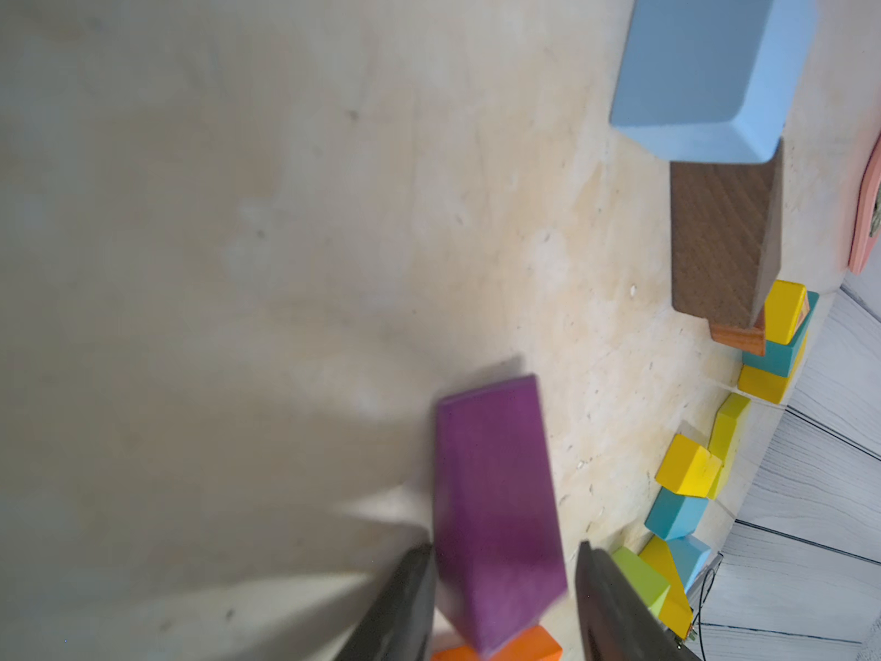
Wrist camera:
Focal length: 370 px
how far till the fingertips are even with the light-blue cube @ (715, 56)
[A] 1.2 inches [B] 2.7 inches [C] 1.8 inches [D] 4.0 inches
A
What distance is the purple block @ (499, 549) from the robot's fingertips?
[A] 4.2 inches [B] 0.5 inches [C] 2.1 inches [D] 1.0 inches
B
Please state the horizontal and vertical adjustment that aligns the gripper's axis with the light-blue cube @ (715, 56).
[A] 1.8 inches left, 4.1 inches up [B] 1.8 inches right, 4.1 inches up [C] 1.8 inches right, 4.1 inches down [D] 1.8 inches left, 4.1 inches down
B
